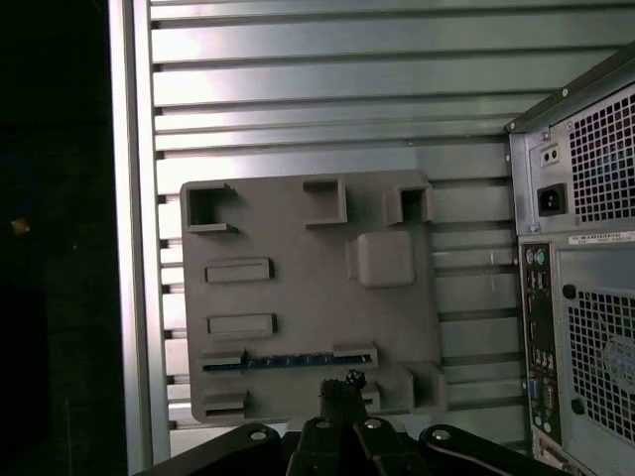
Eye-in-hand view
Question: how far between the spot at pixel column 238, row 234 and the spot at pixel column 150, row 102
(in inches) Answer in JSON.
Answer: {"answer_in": 5.7}

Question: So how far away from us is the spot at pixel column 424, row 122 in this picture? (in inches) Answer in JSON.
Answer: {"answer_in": 14.1}

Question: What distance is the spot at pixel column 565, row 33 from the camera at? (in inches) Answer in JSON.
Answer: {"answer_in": 14.3}

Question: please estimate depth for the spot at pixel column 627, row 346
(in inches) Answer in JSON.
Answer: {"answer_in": 9.1}

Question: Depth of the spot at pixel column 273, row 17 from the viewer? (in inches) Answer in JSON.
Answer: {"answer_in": 14.0}

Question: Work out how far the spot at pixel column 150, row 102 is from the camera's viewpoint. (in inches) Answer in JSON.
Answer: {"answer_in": 13.8}

